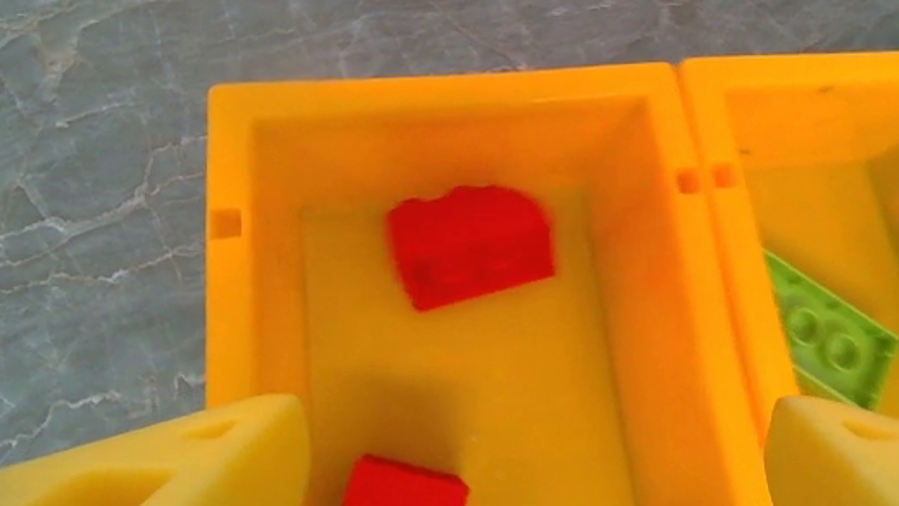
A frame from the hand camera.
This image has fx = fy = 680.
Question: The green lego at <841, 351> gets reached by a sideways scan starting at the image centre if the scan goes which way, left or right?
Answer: right

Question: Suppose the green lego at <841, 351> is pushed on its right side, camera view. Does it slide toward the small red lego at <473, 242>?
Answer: yes

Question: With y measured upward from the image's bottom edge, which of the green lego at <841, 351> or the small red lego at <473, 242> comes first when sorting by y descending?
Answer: the small red lego

